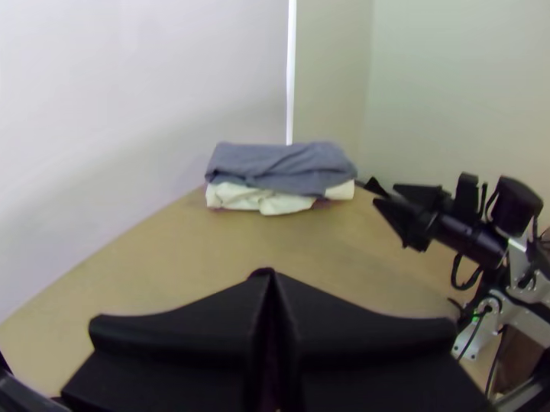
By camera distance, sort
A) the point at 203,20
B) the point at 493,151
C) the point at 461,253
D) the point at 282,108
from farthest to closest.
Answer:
the point at 493,151 → the point at 282,108 → the point at 203,20 → the point at 461,253

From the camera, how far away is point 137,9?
0.389m

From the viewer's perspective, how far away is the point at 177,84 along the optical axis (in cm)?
57.5

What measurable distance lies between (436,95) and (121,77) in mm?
1597

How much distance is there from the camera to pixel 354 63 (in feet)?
4.136

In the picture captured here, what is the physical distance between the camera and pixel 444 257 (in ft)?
1.522

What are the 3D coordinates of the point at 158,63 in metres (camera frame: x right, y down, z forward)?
(-0.269, -0.333, 0.506)

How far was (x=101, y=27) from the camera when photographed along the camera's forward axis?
35.1cm

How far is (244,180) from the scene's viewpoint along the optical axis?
0.537m

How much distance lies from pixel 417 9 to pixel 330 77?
830mm

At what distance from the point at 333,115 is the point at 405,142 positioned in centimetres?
63.1

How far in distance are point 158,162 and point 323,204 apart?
0.424 m

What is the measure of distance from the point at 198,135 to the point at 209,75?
17.4cm

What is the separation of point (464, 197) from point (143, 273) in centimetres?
53.1

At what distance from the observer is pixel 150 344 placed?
0.118ft

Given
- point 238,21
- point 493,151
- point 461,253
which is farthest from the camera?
point 493,151

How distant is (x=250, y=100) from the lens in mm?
809

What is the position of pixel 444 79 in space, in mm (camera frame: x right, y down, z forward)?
(1006, -752, 1190)

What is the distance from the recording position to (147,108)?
0.537 metres

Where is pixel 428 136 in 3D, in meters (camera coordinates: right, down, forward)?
(0.981, -0.449, 1.436)

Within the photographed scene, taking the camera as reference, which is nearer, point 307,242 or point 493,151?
point 307,242

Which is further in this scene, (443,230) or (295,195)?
(295,195)

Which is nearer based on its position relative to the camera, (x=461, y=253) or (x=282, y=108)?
(x=461, y=253)
